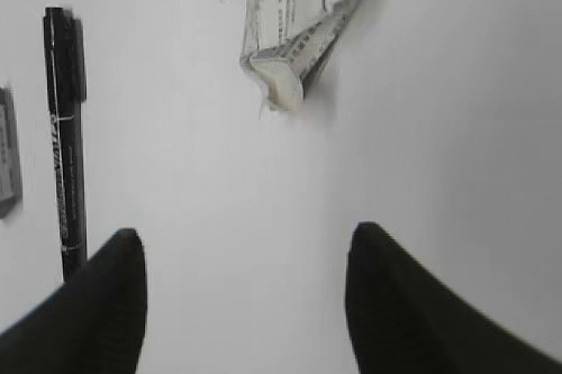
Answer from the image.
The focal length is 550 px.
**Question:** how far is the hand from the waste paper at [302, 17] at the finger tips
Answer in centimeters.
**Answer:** around 13.1cm

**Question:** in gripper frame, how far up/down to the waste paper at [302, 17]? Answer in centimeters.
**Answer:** 3.1cm up

